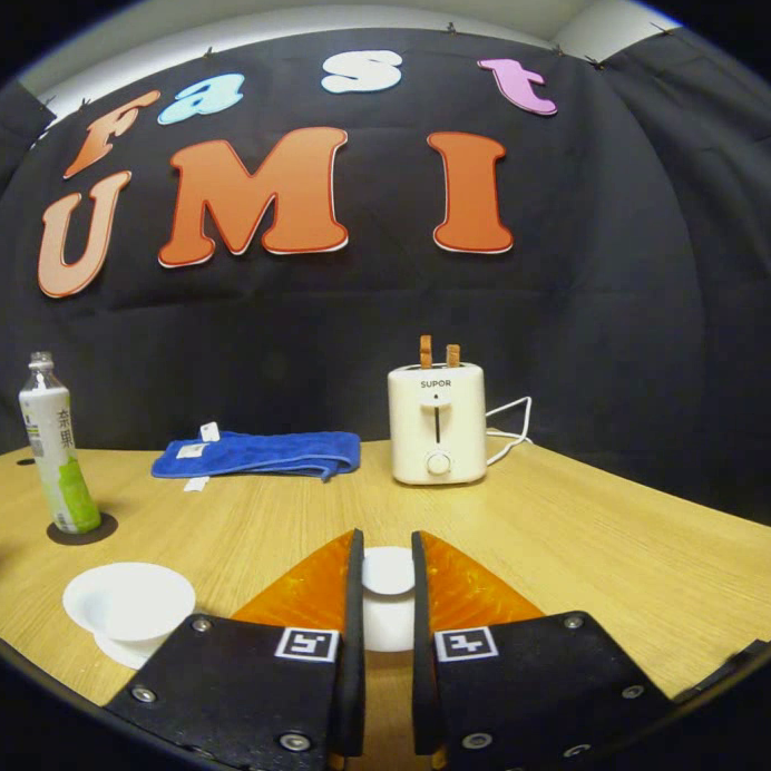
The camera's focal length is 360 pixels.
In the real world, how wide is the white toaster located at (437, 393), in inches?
4.8 inches.
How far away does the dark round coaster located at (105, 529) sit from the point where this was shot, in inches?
11.1 inches.
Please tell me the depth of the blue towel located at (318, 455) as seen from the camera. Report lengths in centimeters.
54.5 centimeters.
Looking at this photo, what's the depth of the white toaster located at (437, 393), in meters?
0.426 meters.
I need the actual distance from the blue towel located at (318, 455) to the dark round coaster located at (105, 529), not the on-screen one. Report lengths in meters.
0.347 meters.
